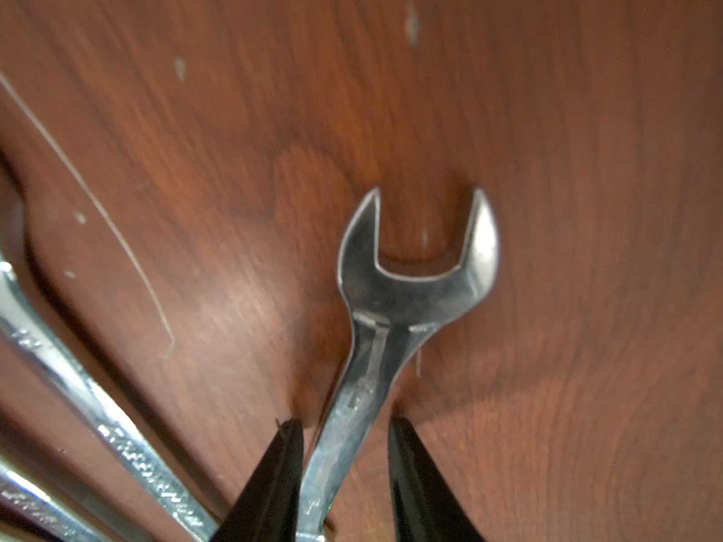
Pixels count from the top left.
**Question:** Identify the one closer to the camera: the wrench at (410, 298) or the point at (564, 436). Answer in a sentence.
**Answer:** The closer one is the wrench at (410, 298).

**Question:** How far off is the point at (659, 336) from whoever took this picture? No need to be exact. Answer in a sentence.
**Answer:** The point at (659, 336) sits about 8cm away.

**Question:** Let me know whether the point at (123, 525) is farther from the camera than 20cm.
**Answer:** No.

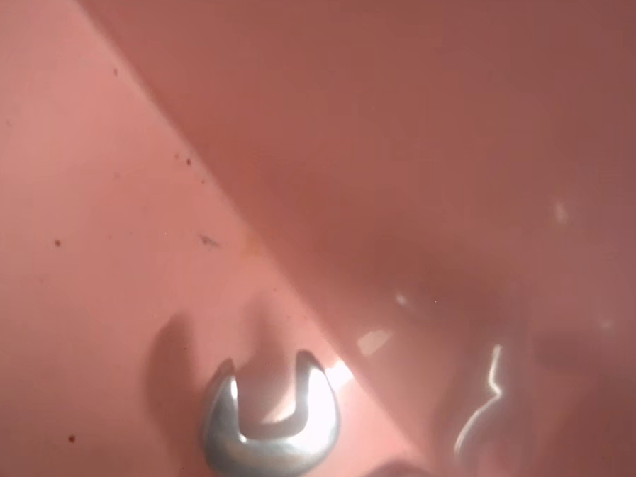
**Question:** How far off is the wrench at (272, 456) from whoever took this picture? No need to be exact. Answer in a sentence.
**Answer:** The wrench at (272, 456) sits about 10cm away.

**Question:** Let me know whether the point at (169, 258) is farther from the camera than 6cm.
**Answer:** Yes.

